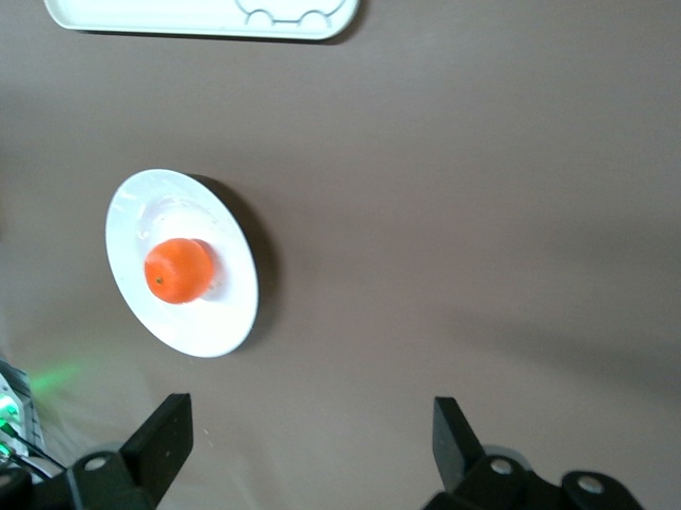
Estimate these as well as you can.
Compute the norm of the vector from the spot at (208, 318) to the spot at (165, 209). Give it in cm. Just the number.
13.8

Which is the far one, the spot at (664, 402) or the spot at (321, 334)?
spot at (321, 334)

From the camera, how far is the spot at (132, 487)? Give it in cm. Just the number.
9.7

the depth at the spot at (165, 209)? Give it in cm. Just the number.
47.7

is the spot at (298, 70) behind the spot at (3, 184) depth-wise
No

what is distance of the spot at (208, 318) to the camera
Give it in cm. Just the number.
49.8

What distance is there between the spot at (321, 334) and the spot at (664, 402)? Give it in cm. Just the number.
31.0

